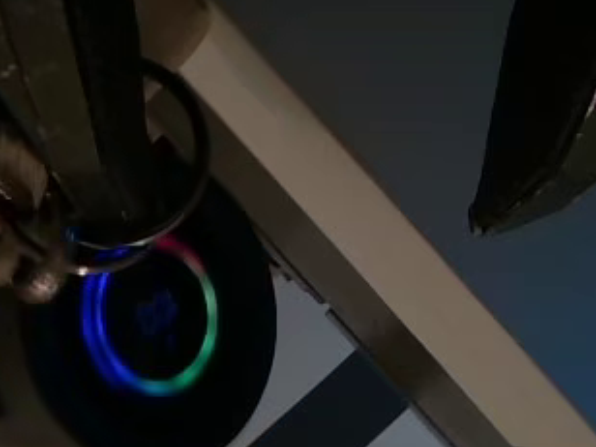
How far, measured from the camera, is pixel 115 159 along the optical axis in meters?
0.088

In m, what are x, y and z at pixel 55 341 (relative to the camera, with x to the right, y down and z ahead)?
(-0.101, 0.049, 0.309)

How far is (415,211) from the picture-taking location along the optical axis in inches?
17.69

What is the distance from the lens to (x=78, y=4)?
72 mm

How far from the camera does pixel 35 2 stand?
0.229 ft

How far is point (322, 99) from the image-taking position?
0.457m

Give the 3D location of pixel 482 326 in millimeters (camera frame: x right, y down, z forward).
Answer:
(111, 62, 466)

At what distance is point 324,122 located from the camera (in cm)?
45.4

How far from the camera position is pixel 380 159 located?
454 mm

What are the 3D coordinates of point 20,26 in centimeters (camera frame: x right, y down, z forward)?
(-2.5, -1.8, 7.1)

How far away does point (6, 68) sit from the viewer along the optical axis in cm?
7.4

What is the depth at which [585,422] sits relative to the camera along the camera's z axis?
441 mm
